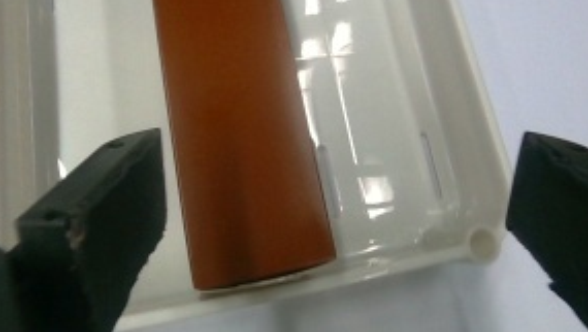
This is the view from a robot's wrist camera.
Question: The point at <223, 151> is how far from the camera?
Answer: Roughly 15.0 cm.

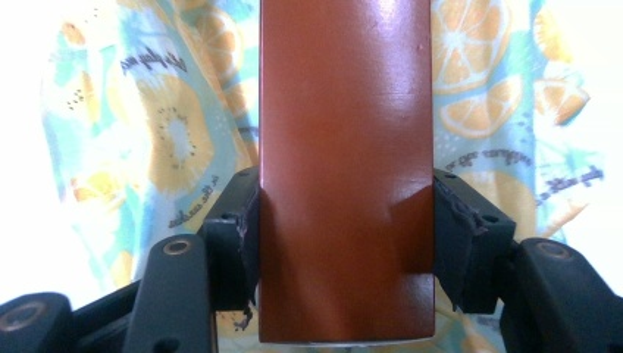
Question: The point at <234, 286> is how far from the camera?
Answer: Roughly 7.6 cm.

